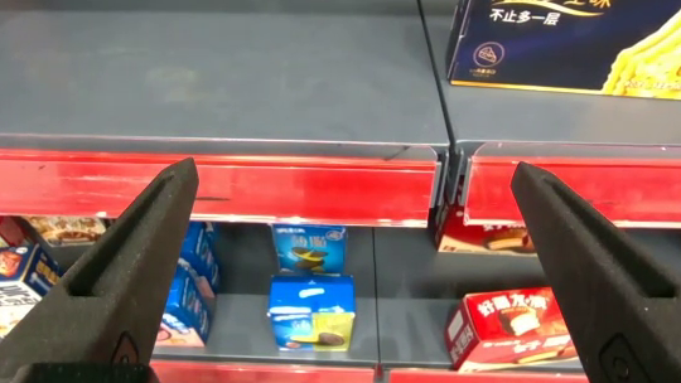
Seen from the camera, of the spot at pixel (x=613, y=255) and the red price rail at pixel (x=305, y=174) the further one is the red price rail at pixel (x=305, y=174).
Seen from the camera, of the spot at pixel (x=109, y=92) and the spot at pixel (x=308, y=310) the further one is the spot at pixel (x=308, y=310).
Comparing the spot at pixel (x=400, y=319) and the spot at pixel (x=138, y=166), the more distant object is the spot at pixel (x=400, y=319).
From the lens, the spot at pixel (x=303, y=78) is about 26 centimeters away.
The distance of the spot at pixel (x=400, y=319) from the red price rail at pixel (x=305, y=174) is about 42 centimeters.
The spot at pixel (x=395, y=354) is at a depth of 57 centimeters.
